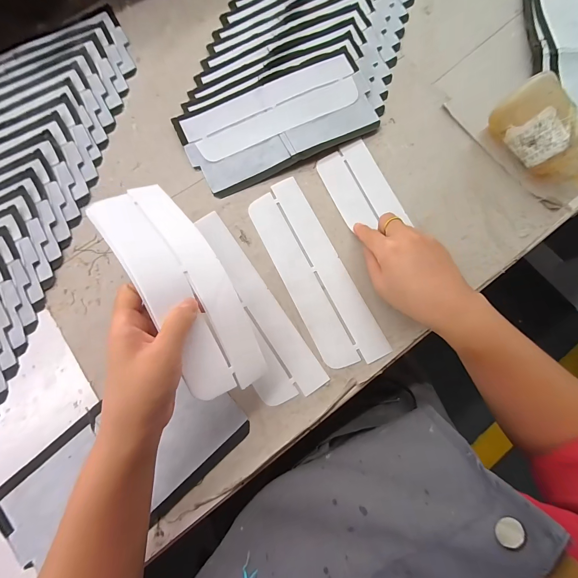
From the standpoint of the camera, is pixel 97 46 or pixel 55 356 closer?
pixel 55 356

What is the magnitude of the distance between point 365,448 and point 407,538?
0.232 feet

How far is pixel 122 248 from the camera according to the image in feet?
0.76

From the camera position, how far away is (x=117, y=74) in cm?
38.3

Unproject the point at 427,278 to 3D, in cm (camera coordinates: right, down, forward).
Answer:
(11.6, -0.9, 24.4)

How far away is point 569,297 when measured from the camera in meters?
1.06

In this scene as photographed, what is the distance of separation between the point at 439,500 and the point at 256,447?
16.6 centimetres

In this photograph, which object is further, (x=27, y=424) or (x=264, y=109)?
(x=264, y=109)

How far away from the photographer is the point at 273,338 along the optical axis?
0.31 metres

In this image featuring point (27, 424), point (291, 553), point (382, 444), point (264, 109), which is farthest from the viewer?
point (264, 109)

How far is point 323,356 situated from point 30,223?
0.37 metres

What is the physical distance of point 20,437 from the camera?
30.0cm

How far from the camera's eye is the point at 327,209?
1.125ft

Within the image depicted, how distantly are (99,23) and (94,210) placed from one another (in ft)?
1.11

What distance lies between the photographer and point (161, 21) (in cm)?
40.2

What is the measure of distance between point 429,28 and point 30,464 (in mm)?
706

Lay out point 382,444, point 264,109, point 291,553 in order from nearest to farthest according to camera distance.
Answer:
1. point 291,553
2. point 382,444
3. point 264,109

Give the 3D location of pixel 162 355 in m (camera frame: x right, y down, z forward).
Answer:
(-0.088, 0.046, 0.201)

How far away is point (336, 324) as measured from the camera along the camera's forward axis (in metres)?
0.31

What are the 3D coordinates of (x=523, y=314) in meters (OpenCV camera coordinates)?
(0.890, 0.097, 1.099)

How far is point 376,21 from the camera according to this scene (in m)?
0.40

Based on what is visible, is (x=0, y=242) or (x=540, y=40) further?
(x=540, y=40)

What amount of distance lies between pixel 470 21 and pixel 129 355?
1.919 feet
